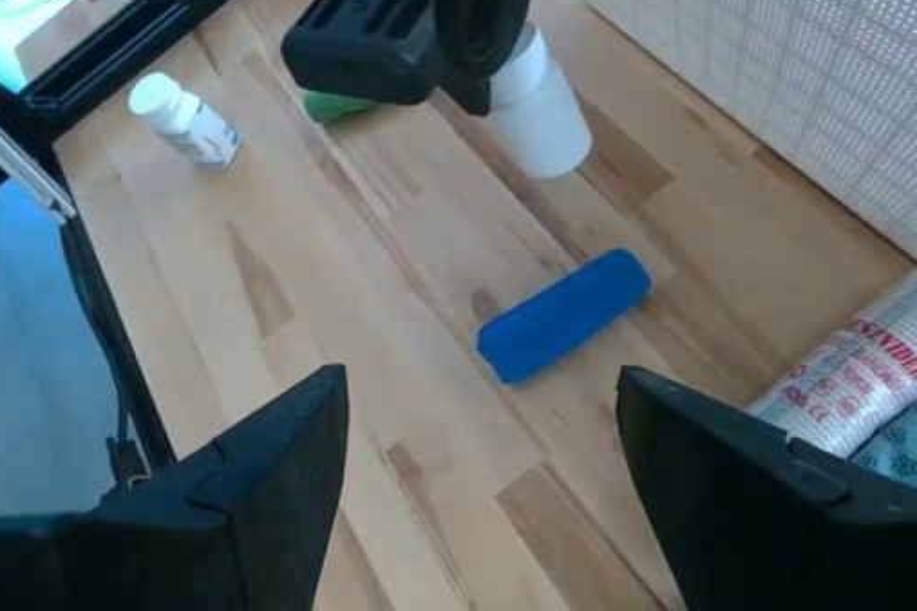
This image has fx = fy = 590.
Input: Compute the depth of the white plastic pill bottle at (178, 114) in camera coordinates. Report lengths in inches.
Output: 18.3 in
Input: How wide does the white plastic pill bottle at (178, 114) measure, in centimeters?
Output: 4.3 cm
